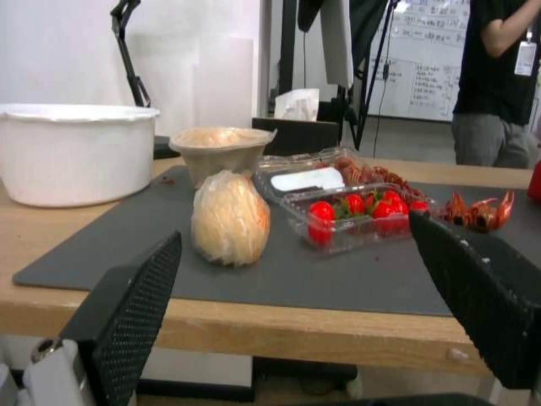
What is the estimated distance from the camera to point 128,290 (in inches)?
3.26

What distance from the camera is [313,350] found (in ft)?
0.649

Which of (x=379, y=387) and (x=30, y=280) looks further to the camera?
(x=379, y=387)

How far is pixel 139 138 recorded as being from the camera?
0.392m

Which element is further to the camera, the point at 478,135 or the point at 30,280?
the point at 478,135

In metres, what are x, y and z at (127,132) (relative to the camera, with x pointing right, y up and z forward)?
(-0.194, 0.077, 0.371)

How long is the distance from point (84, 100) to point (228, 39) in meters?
0.459

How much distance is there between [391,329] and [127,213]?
0.319 meters

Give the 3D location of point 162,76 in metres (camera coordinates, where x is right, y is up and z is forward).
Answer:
(-0.310, 0.283, 0.789)

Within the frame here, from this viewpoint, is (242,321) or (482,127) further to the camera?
(482,127)

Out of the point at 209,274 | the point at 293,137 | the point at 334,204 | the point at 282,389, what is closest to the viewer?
the point at 209,274

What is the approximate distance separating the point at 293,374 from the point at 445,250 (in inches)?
46.63

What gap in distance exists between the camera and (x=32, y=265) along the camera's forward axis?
9.64 inches

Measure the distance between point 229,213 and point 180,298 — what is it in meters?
0.067

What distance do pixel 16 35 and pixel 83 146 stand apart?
0.714 meters

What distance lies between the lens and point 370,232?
304mm

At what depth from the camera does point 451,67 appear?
237.9 cm

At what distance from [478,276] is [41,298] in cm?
27.3

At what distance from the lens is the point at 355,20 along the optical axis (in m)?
1.219

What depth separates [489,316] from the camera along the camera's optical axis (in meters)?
0.074

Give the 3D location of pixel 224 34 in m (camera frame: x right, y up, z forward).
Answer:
(-0.127, 0.362, 0.759)

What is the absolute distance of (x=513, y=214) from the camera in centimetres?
42.5

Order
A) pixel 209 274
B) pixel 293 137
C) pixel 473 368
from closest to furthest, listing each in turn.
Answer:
pixel 473 368
pixel 209 274
pixel 293 137
